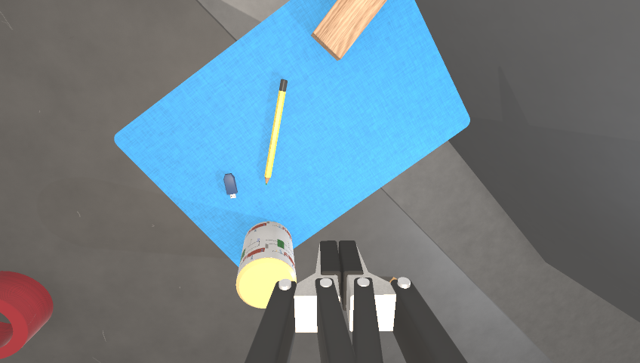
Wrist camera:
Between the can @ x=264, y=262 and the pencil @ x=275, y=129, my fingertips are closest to the can.
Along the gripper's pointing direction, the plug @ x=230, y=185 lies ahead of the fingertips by 27.0 cm.
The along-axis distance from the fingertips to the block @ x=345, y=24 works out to 27.5 cm.
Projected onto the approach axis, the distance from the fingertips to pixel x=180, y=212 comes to 26.8 cm.
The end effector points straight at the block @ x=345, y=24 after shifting 2.7 cm right and 15.5 cm up.
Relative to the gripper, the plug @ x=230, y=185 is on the left.
